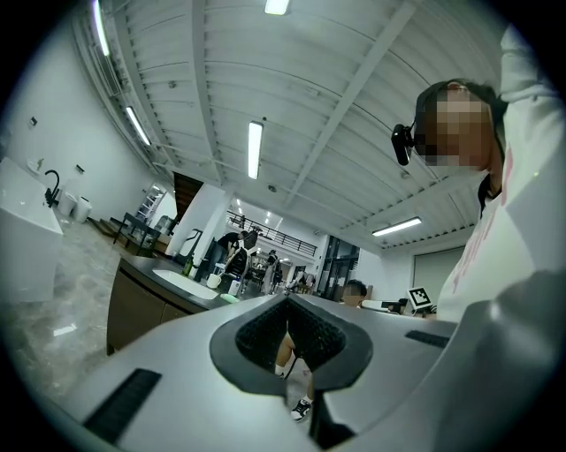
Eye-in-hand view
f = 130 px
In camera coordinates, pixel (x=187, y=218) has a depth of 3.177 meters.
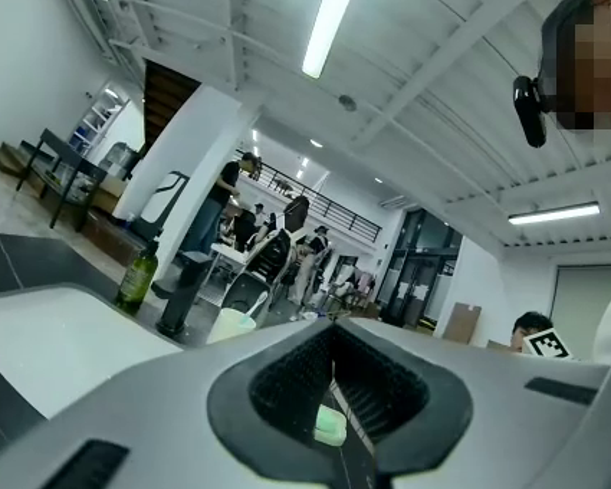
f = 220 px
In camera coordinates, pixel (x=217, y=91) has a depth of 2.682 meters.
